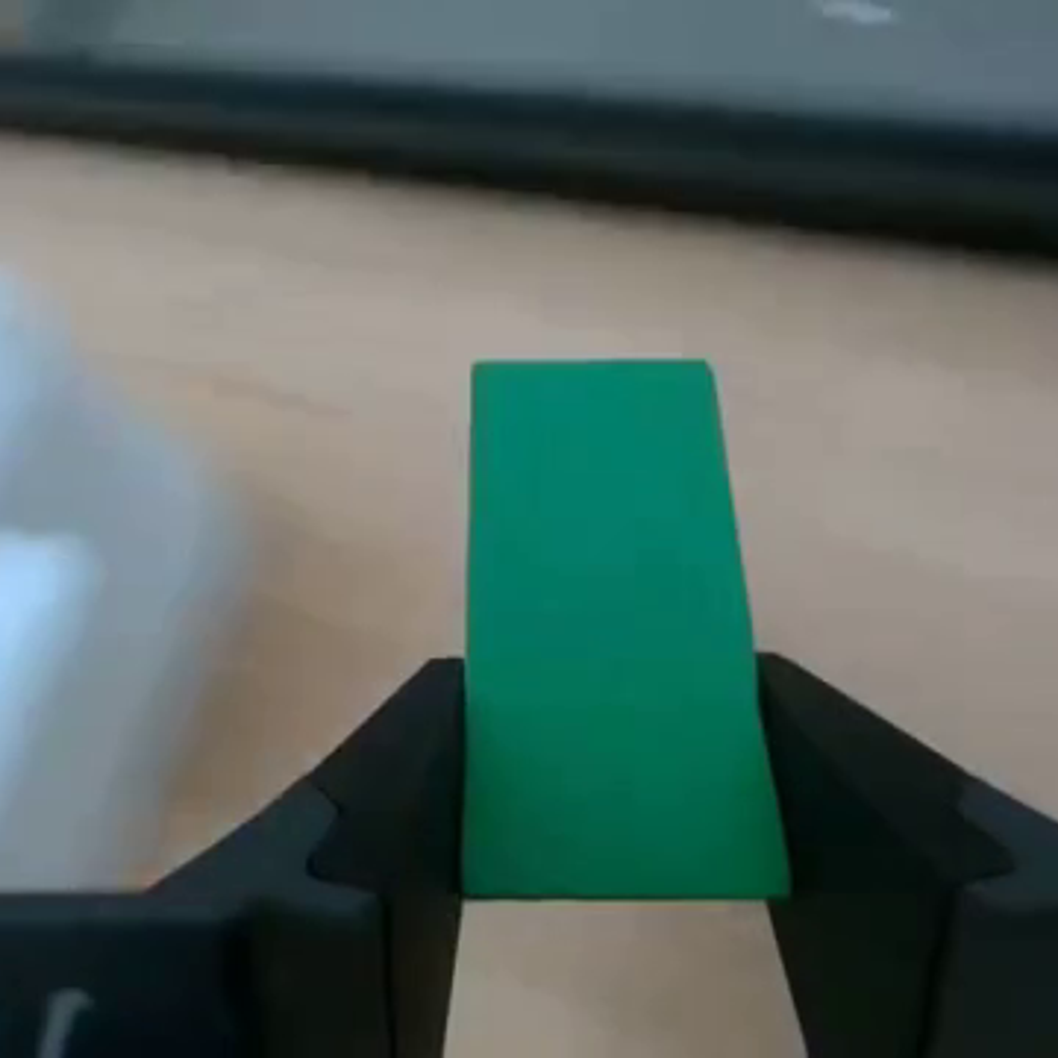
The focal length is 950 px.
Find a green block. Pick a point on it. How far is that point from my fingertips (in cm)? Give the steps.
Where the fingertips would meet: at (586, 697), depth ≈ 10.9 cm
Green block: at (621, 809), depth ≈ 8.8 cm
Ahead = object depth − fingertip depth = 8.8 − 10.9 = -2.1 cm
Right of the fingertips ≈ 0.1 cm
Down from the fingertips ≈ 0.7 cm
Straight-line distance = √(ahead² + right² + down²) = √((-2.1)² + 0.1² + 0.7²) = 2.2 cm
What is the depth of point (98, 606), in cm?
16.7
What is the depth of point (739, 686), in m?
0.10
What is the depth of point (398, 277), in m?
0.23
